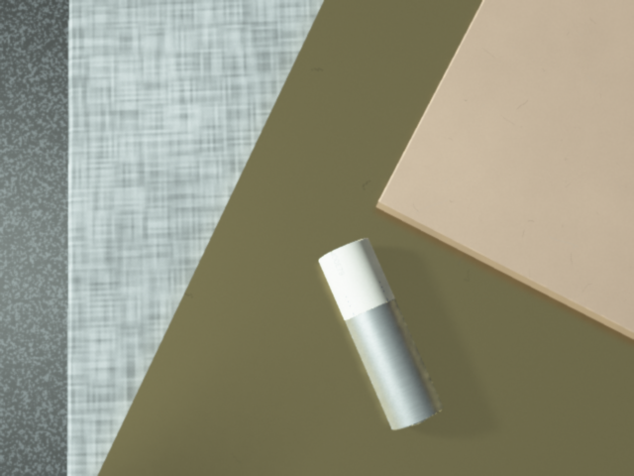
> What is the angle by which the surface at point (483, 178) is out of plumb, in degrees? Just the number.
90
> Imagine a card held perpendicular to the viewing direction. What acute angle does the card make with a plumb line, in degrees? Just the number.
83
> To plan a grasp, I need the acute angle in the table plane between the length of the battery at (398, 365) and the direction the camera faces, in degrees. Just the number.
22
